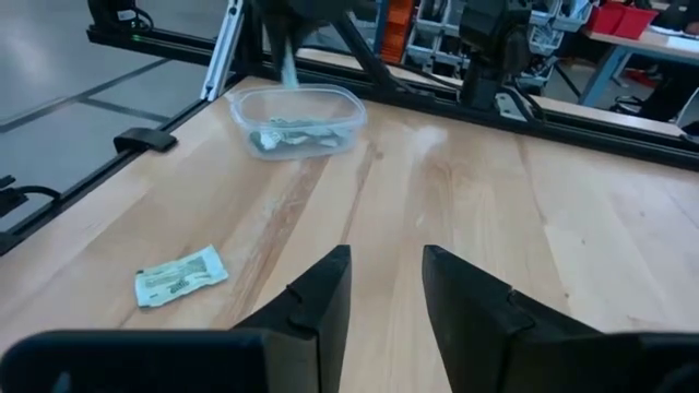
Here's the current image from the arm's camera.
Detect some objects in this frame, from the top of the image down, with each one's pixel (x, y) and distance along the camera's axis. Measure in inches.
red plastic bin: [617, 19], 63.0 in
clear plastic container: [275, 122], 15.8 in
white green packet: [155, 286], 9.5 in

